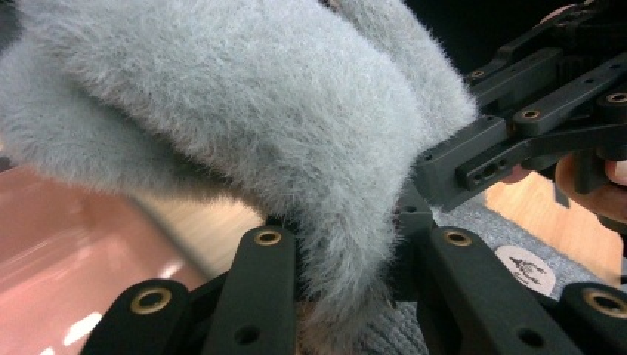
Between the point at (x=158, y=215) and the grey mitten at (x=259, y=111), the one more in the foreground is the grey mitten at (x=259, y=111).
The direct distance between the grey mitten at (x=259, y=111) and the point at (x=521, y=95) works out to 126mm.
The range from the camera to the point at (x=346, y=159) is 80mm.
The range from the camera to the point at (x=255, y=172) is 84mm.
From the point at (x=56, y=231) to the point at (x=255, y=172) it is 246mm.
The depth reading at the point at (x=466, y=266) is 61mm.
